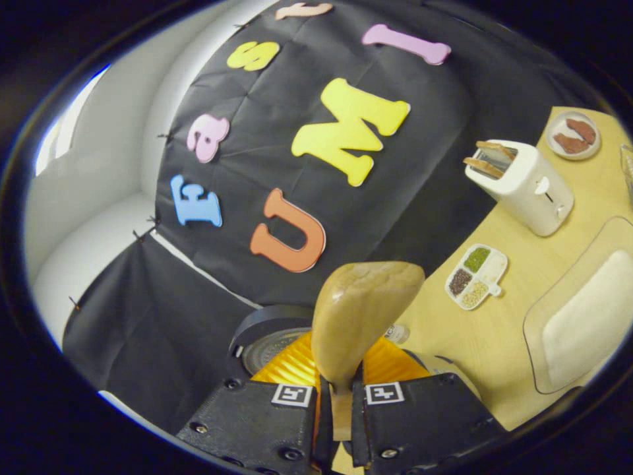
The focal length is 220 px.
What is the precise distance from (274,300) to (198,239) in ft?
1.529

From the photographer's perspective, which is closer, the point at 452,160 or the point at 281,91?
the point at 452,160

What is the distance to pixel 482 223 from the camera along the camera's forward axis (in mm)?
462

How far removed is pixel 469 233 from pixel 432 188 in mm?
217

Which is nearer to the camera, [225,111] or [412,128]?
[412,128]

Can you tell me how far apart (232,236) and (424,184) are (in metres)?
0.746

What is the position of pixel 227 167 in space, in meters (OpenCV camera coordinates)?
(-0.365, -0.322, 0.760)

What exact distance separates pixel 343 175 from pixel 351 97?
0.306 m

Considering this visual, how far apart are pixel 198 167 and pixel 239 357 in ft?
2.897

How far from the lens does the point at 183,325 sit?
2.883 ft

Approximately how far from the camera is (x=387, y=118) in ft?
1.700

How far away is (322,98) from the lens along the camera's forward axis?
55.8 cm

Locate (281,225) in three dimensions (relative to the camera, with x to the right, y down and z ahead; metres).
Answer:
(-0.131, -0.051, 0.770)

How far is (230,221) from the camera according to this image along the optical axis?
81.1cm

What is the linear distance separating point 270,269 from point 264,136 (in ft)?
1.891

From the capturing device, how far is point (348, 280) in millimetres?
73

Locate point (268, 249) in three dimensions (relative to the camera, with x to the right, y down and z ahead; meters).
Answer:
(-0.185, 0.052, 0.795)

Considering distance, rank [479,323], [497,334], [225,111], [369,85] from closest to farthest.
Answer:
[497,334] → [479,323] → [369,85] → [225,111]

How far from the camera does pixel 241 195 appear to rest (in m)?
0.779

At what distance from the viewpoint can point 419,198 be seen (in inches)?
23.13

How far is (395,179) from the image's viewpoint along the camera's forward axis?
0.599 metres

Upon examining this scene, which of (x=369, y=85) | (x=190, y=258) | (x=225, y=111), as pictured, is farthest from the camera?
(x=190, y=258)

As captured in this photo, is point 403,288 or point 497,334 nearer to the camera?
point 403,288
